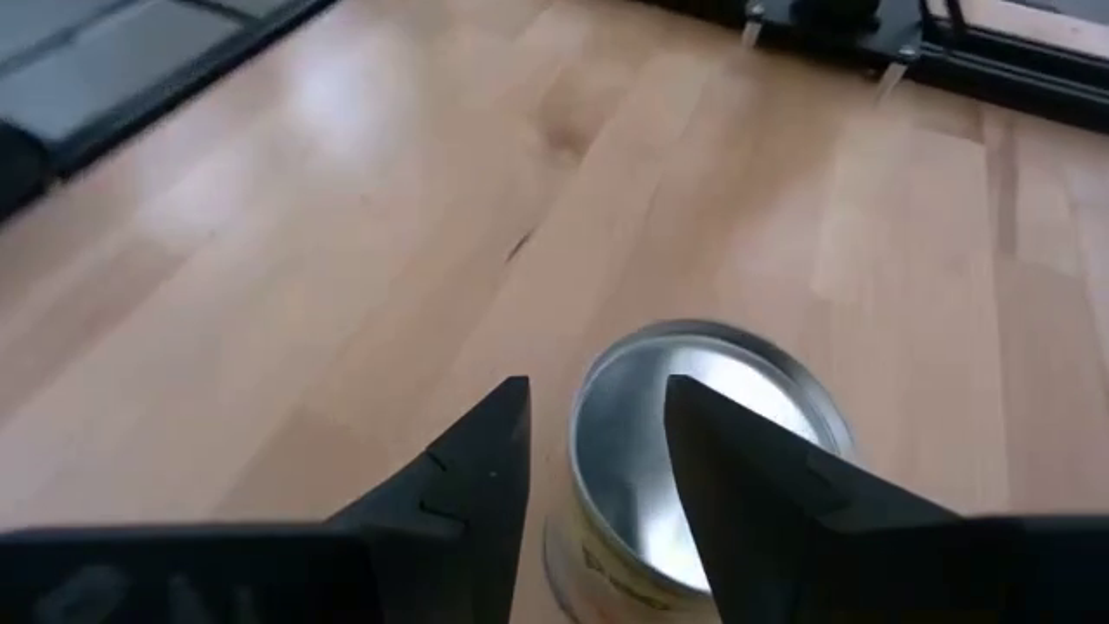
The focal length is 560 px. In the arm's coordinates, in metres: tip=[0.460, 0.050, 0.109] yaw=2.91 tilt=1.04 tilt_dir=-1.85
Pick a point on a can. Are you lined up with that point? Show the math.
Can: pixel (635, 441)
Where the gripper would land if lowered straight down: (590, 461)
Offset right in the picture ≈ 0.011 m
Offset up in the picture ≈ 0.006 m
Picture right, in the arm's axes = (cos(yaw), sin(yaw)) = (cos(2.91), sin(2.91)) = (-0.973, 0.230)
Picture up, in the arm's axes = (-sin(yaw), cos(yaw)) = (-0.230, -0.973)
Move = offset right × picture right + offset up × picture up = 0.011 × (-0.973, 0.230) + 0.006 × (-0.230, -0.973) = (-0.012, -0.003) m
Goal = tip + move = (0.460, 0.050) + (-0.012, -0.003) = (0.448, 0.047) m
Distance to move = √((-0.012)² + (-0.003)²) = 0.012 m
Lined up (within 0.02 m)? 0.012 < 0.02, so yes
